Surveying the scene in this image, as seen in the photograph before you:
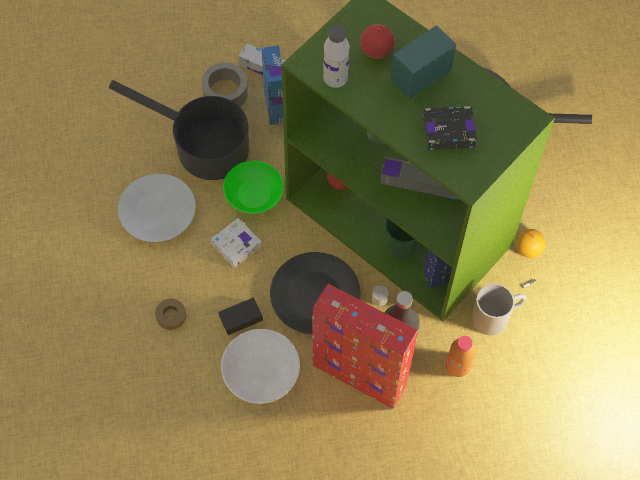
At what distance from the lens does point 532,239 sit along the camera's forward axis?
8.749 ft

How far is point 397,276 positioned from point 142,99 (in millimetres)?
700

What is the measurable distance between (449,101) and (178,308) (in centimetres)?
76.9

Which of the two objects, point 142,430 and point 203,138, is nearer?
point 142,430

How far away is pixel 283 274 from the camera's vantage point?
2675mm

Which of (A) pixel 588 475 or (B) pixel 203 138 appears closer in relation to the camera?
(A) pixel 588 475

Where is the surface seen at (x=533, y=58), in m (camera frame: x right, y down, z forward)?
(0.516, -0.439, 2.954)

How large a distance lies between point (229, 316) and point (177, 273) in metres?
0.168

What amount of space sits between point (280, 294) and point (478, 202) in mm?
622

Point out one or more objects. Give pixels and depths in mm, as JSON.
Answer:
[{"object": "block", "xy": [240, 316], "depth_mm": 2613}, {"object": "box", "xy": [449, 128], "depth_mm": 2209}]

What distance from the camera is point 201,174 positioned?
2.776 meters

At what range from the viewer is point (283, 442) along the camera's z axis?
2.518 metres

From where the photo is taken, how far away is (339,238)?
2.721 metres

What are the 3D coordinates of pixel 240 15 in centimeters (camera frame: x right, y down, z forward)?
(-19.5, -55.2, 300.4)

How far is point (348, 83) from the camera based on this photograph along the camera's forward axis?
2284 mm

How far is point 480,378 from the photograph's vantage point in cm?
258.5

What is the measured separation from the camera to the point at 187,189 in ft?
9.052
